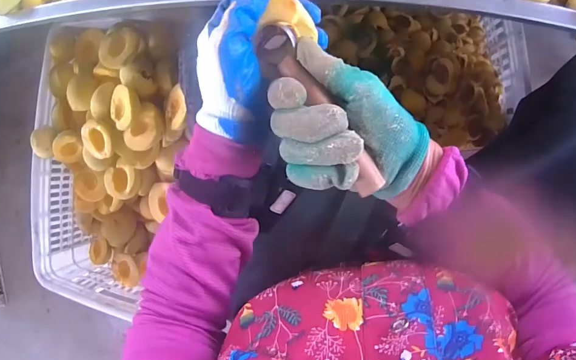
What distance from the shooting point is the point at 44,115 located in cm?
58.9

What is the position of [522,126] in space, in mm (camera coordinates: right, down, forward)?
(269, -54, 363)

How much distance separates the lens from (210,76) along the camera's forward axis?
257 millimetres

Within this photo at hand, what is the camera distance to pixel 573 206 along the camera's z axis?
308 millimetres

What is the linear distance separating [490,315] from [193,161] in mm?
248

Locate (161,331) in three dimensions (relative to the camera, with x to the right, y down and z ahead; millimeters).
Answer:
(-103, 129, 282)

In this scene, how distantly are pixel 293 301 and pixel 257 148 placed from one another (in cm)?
12.5

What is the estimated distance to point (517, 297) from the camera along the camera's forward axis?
0.857 ft

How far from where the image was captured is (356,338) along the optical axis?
23.9 centimetres

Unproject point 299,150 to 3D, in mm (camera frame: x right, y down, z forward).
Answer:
(8, -20, 248)

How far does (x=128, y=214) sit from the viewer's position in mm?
652

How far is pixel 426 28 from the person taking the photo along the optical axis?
1.848 ft

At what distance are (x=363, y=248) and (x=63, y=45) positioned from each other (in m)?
0.631

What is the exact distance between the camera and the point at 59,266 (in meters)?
0.654

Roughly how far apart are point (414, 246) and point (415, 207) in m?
0.074

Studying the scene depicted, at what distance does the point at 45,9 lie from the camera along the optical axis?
1.201ft
